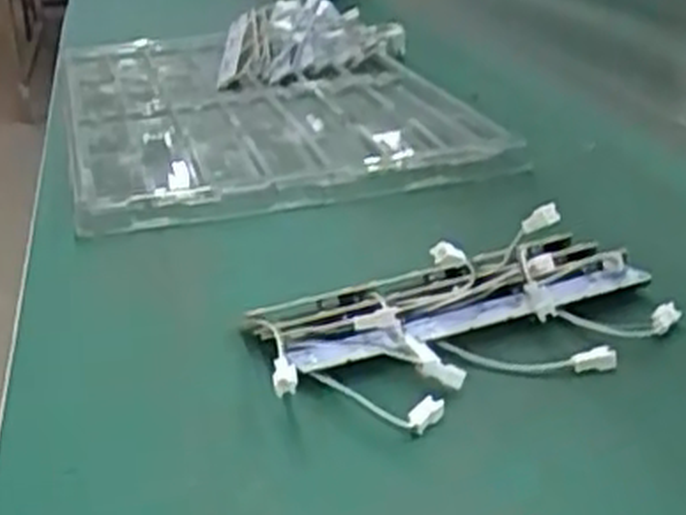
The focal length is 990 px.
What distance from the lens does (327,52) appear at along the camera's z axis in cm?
100.2

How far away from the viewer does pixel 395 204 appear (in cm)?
68.0

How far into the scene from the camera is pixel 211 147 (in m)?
0.814

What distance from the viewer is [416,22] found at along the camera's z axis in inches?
43.80

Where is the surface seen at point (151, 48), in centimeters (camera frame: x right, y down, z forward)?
(-20.5, -22.3, 104.9)

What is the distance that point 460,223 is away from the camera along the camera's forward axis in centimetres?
69.3

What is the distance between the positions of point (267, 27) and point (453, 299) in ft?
1.876

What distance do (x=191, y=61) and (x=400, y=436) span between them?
70.8 centimetres

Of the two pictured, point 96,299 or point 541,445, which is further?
point 96,299

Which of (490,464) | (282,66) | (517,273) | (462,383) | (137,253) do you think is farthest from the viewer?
(282,66)

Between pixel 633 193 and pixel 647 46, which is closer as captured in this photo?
pixel 633 193

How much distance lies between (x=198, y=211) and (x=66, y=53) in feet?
1.631

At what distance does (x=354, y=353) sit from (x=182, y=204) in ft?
0.766

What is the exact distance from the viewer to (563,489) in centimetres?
40.3

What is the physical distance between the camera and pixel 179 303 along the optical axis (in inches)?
26.88

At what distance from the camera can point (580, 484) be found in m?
0.407

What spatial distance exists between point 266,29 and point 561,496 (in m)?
0.710

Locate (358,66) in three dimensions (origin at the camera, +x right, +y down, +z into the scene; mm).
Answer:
(14, -189, 991)

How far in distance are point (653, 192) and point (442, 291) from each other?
216mm

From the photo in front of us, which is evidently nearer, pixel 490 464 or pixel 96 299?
pixel 490 464

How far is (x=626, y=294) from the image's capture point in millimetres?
519

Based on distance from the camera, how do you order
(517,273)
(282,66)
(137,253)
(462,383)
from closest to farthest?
1. (462,383)
2. (517,273)
3. (137,253)
4. (282,66)

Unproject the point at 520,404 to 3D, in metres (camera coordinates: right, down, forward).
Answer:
(0.078, 0.065, 0.446)
